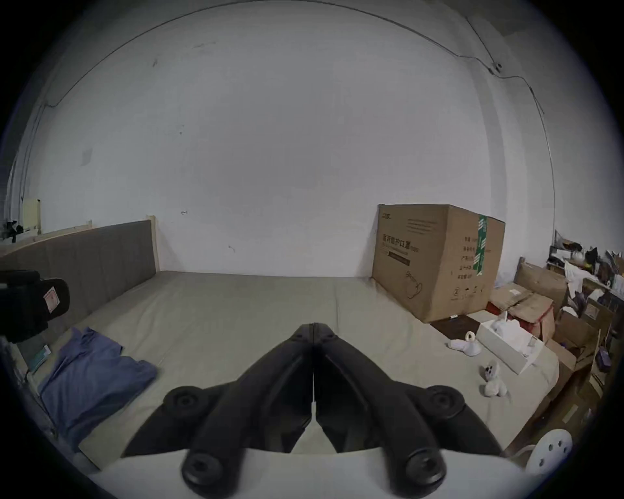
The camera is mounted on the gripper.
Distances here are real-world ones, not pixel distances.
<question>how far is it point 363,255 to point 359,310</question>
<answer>Looks like 50.2 cm.</answer>
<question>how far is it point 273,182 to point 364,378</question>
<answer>Looks like 108.9 cm.</answer>
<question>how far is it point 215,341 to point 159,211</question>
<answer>Looks like 101.6 cm.</answer>
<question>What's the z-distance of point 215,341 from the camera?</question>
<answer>48.8 cm.</answer>
